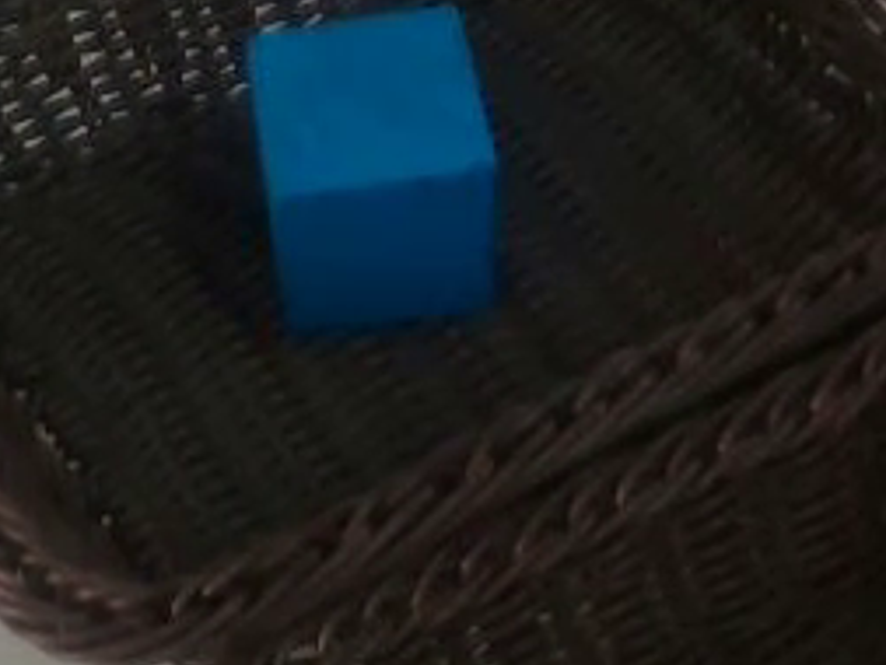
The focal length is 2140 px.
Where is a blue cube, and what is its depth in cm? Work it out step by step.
Pixel: (379, 162)
Edges: (358, 19), (402, 328)
Size in the image = √((402 - 358)² + (328 - 19)²) = 312 px
True size ≈ 7.1 cm
Distance from the camera = focal length · true size / size in the image = 2140 · 7.1 / 312 = 48.7 cm
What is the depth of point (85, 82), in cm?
52.6
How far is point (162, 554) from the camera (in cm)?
47.1
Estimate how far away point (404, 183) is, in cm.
46.1
